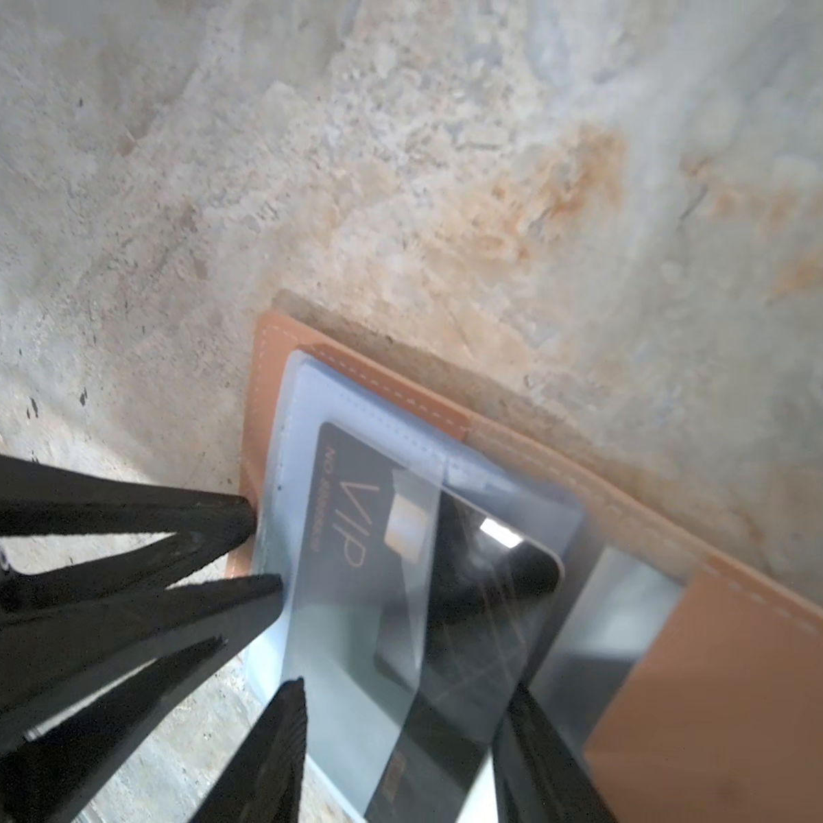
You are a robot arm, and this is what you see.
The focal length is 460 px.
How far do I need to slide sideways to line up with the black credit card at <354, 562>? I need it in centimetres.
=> Left: 1.2 centimetres.
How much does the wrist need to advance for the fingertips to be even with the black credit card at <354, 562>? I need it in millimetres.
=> 28 millimetres.
